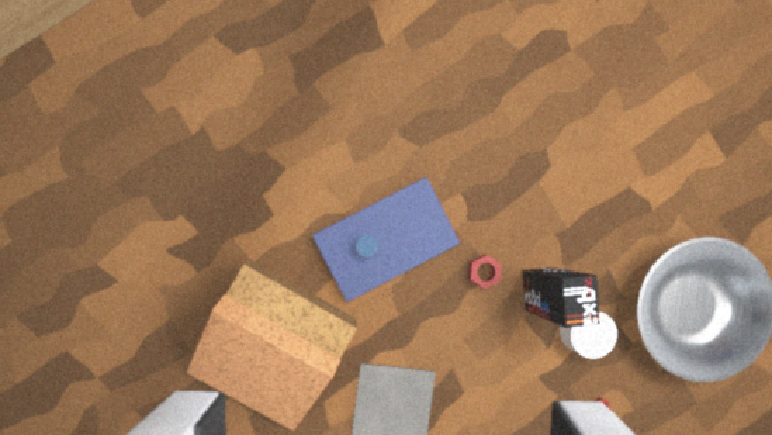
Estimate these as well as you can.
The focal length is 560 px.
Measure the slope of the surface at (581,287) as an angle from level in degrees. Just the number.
0
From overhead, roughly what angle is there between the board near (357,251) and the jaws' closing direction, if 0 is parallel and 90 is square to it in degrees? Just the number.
29
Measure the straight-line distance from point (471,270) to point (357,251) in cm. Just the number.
10.1
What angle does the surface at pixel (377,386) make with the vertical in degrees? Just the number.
90
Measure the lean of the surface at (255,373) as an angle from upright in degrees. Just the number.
51
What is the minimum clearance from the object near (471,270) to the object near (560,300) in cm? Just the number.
2.3
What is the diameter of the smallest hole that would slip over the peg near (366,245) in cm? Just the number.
1.8
